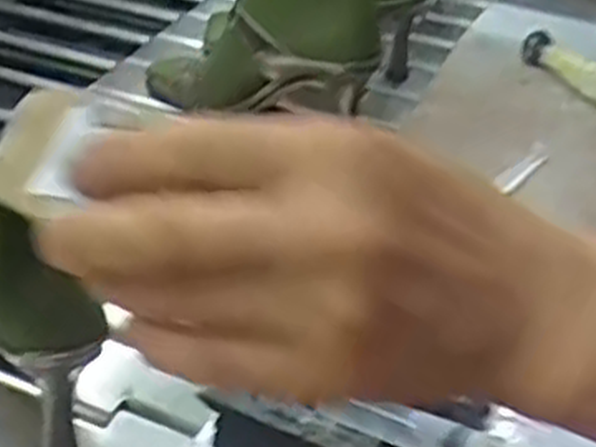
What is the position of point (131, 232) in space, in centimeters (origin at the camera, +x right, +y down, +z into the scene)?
(-4.4, 0.2, 25.4)

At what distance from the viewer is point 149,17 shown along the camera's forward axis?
100.0cm

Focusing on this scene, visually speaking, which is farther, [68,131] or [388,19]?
[388,19]

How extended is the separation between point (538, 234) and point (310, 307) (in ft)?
0.254

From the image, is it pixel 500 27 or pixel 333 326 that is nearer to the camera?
pixel 333 326

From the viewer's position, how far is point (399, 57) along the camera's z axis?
3.043 feet

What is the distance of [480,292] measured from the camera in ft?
0.886

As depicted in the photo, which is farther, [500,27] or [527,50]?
[500,27]

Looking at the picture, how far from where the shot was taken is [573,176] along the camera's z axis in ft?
2.286

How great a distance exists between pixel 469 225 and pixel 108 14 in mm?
824

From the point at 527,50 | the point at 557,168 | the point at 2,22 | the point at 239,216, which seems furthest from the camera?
the point at 2,22

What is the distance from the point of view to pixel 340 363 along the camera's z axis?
25.5 centimetres

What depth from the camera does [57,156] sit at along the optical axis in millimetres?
295

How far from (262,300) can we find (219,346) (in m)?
0.021

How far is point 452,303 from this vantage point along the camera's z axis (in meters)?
0.268

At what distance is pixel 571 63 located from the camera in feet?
2.668

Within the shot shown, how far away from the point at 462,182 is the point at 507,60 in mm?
591

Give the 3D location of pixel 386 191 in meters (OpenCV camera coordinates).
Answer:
(0.023, -0.009, 0.257)

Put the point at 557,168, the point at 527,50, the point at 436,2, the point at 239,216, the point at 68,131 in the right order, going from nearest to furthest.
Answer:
the point at 239,216
the point at 68,131
the point at 557,168
the point at 527,50
the point at 436,2

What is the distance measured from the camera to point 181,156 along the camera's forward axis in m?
0.266

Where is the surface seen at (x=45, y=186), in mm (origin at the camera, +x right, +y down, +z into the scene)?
(-79, -12, 297)

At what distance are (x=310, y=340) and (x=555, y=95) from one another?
22.69 inches

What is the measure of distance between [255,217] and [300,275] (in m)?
0.019
